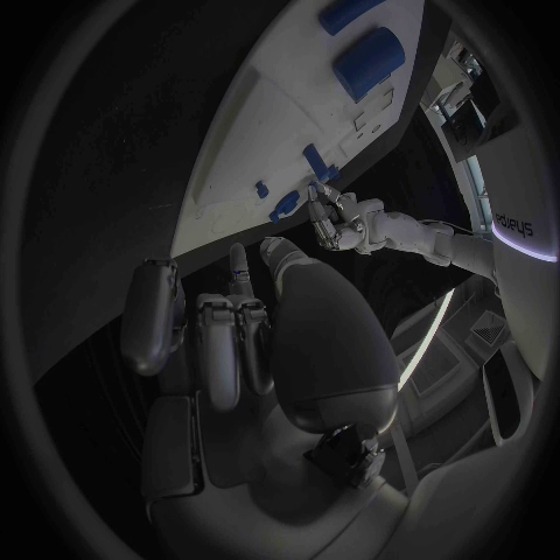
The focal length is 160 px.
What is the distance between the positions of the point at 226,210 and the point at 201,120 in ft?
0.412

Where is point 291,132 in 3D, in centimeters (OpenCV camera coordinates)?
(1.5, -11.4, 12.6)

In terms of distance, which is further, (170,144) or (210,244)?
(210,244)

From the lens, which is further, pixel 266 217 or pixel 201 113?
pixel 266 217

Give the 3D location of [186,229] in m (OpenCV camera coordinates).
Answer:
(-0.113, -0.050, 0.174)

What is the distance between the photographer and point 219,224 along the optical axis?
0.228 m

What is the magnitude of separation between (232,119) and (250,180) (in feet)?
0.244

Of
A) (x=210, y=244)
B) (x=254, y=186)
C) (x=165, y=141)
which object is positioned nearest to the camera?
(x=165, y=141)

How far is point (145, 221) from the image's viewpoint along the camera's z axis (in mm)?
117

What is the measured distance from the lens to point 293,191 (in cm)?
30.8

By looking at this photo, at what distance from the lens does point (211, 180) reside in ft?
0.384

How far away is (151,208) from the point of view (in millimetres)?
113

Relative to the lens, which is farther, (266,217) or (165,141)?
(266,217)

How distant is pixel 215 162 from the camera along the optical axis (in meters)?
0.103

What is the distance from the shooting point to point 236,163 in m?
0.120

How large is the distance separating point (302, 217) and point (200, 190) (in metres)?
0.566

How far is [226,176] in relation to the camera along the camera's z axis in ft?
0.414

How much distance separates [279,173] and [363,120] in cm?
13.5

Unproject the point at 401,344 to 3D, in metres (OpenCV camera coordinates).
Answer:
(2.176, 0.908, 2.104)

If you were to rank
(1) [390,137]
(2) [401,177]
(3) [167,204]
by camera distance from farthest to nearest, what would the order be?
(2) [401,177] → (1) [390,137] → (3) [167,204]

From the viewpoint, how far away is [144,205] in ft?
0.341

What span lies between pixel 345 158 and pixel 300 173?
0.514ft

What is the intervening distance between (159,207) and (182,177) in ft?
0.111
